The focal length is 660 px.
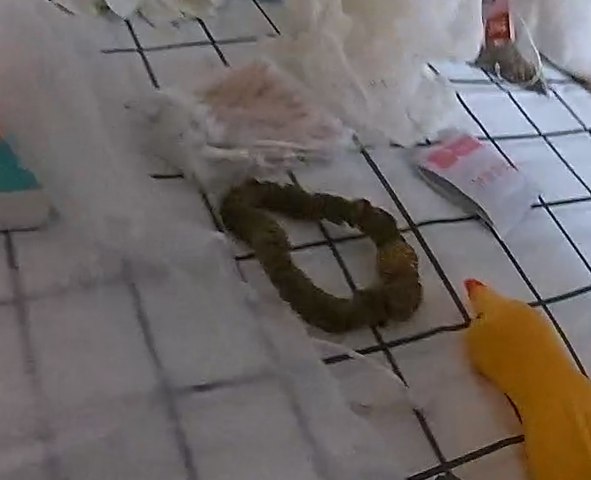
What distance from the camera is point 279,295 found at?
225 mm

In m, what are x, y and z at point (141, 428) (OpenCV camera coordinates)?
(-0.044, 0.054, 0.183)

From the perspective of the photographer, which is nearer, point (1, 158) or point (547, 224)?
point (1, 158)

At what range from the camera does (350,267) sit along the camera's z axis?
24.3 centimetres

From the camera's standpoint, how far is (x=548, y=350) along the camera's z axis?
0.681 feet

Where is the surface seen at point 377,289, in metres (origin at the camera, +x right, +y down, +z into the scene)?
(0.028, 0.017, 0.226)

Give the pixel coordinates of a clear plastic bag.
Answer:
[185,354]

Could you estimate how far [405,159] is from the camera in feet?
0.95

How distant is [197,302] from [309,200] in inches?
2.34

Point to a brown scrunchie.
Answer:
[322,256]

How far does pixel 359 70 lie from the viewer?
275 mm

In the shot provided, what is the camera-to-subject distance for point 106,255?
0.730ft

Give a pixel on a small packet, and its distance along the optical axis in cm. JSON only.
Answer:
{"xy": [477, 177], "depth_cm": 28.1}

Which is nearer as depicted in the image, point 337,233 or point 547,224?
point 337,233

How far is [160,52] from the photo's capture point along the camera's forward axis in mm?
314

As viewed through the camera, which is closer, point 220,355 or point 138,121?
point 220,355

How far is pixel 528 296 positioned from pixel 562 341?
2.2 centimetres

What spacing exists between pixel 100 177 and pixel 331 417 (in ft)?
0.34

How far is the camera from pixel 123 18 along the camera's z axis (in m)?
0.33

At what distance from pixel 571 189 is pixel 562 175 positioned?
0.01 meters
